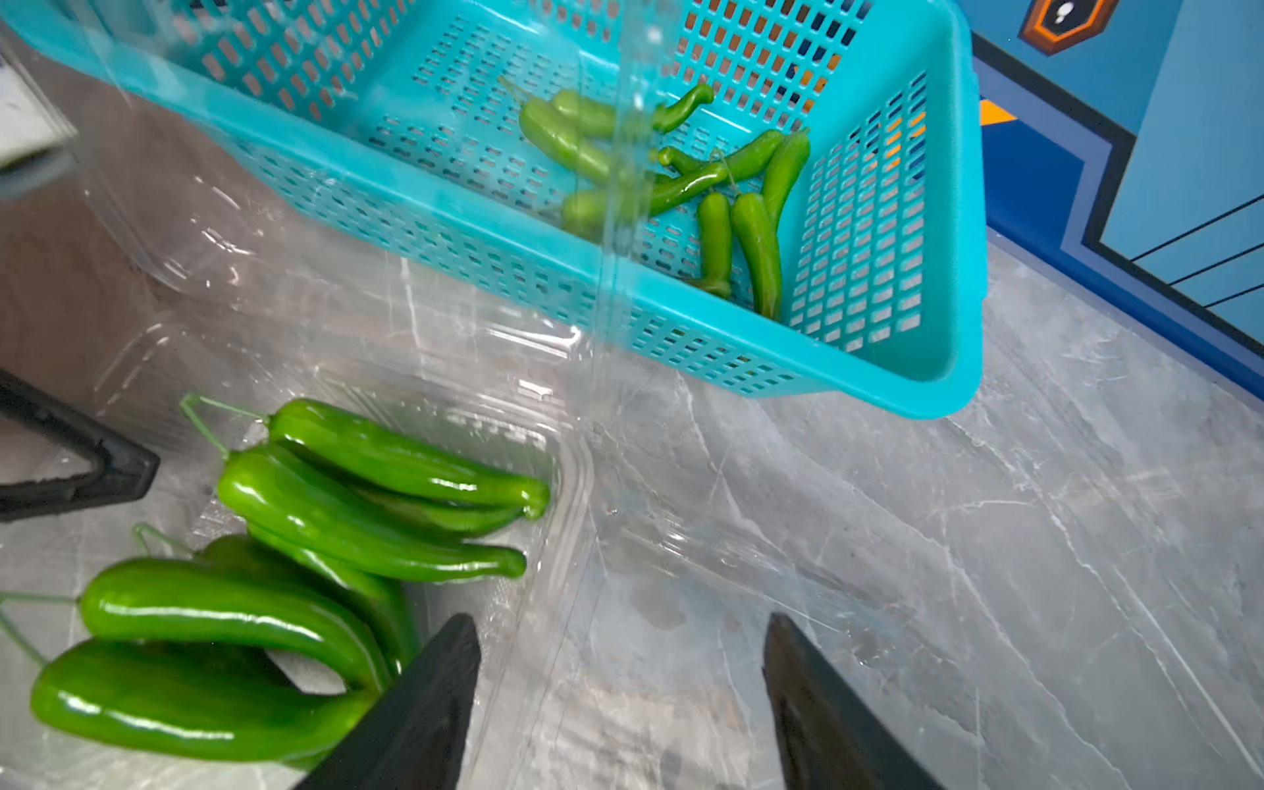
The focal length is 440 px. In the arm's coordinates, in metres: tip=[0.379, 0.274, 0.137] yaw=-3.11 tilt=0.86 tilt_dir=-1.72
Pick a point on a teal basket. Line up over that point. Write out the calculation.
Teal basket: at (349, 97)
Spot straight below the gripper: (567, 605)
Gap right in the picture ~ -0.143 m
Gap up in the picture ~ 0.253 m
Picture right, in the arm's axes = (cos(yaw), sin(yaw)) = (cos(-3.11), sin(-3.11)) = (-1.000, -0.032)
Picture up, in the arm's axes = (-sin(yaw), cos(yaw)) = (0.032, -1.000)
Move = gap right * picture right + gap up * picture up = -0.143 * (-1.000, -0.032) + 0.253 * (0.032, -1.000) = (0.151, -0.248) m
Target = tip + move = (0.379, 0.274) + (0.151, -0.248) = (0.530, 0.026) m
Distance to move = sqrt(0.151**2 + (-0.248)**2) = 0.290 m
Lined up before the move (within 0.02 m)? 0.290 >= 0.02, so no
